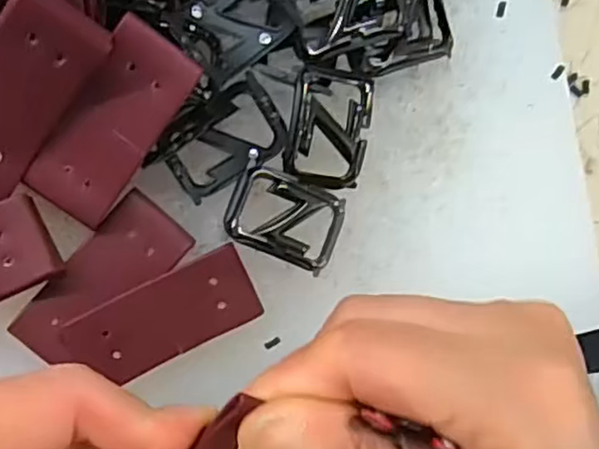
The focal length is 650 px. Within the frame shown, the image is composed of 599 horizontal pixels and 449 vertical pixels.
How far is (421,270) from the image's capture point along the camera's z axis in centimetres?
23.6

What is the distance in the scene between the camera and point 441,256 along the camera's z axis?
9.43 inches

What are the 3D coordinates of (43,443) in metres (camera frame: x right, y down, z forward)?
(-0.054, 0.047, 0.132)

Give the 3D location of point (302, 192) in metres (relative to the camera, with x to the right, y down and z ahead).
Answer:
(0.000, -0.010, 0.222)

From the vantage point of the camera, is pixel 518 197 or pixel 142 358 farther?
pixel 518 197

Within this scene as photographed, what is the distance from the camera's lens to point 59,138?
199mm

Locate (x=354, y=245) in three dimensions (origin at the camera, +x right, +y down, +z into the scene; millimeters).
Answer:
(19, 8, 233)

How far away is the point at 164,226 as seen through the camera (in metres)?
0.215

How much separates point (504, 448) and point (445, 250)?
112 millimetres

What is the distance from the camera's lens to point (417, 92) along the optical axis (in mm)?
242

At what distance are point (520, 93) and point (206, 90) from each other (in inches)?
4.57

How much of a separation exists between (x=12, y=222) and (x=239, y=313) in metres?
0.078

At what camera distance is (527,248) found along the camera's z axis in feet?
0.808

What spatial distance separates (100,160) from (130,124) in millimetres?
15

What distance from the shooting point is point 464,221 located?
0.243m

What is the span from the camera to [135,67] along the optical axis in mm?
197

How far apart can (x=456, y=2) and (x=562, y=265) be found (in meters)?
0.103

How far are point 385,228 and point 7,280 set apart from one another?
0.128 m

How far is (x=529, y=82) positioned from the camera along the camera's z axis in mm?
251
